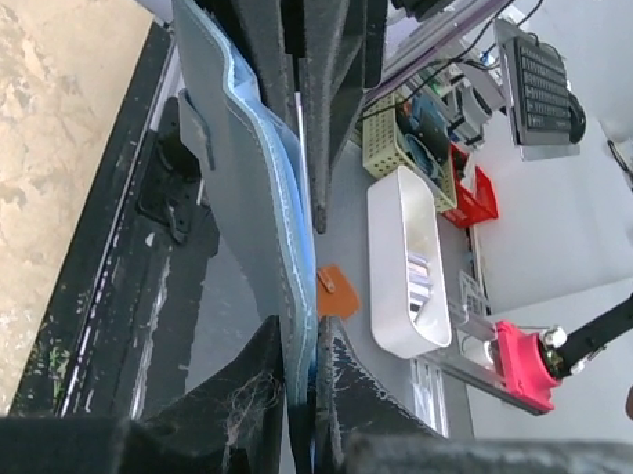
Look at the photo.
**Question:** Range to point (317, 260)?
**Answer:** roughly 80 centimetres

**Question:** How far does point (317, 260) sit from the blue leather at (260, 180)?
**Answer:** roughly 68 centimetres

**Question:** The blue leather at (260, 180) and point (578, 282): which one is nearer to the camera?
**Answer:** the blue leather at (260, 180)

**Question:** Which is more close to camera, point (564, 185) or point (588, 404)?
**Answer:** point (588, 404)

**Question:** How far off is point (531, 185) from whoever took this picture?
**Answer:** roughly 339 centimetres

**Question:** What's the distance from my viewpoint to point (332, 7)?
**Answer:** roughly 15 centimetres

